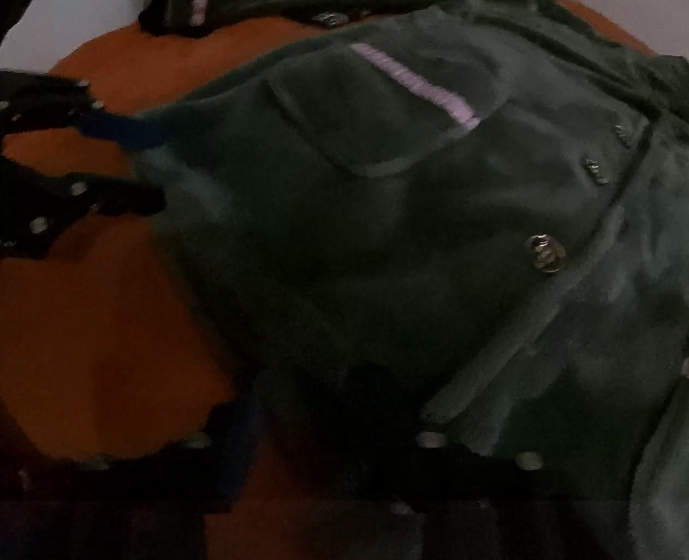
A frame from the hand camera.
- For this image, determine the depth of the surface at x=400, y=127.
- 169 mm
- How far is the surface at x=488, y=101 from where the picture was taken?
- 187 mm
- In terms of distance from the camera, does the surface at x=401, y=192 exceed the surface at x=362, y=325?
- Yep
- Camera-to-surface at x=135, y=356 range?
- 120 mm
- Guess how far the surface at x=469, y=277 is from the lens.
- 135 mm
